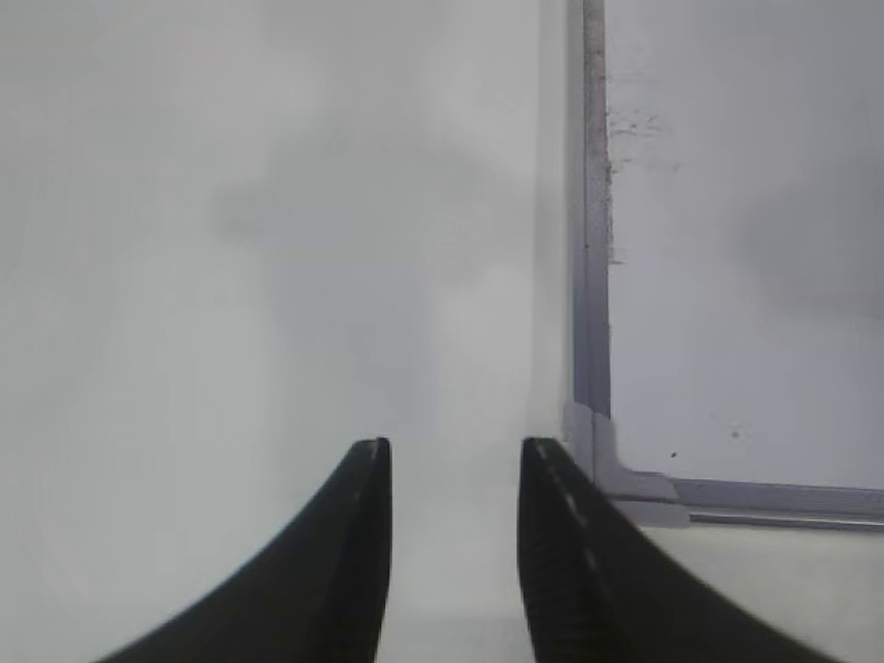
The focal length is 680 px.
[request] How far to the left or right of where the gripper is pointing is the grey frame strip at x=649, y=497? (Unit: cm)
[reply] Right 8.2 centimeters.
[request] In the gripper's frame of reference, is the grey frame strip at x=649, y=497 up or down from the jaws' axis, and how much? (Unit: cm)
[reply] Down 9.7 centimeters.
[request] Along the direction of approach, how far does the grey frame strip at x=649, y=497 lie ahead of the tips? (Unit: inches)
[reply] 5.3 inches.
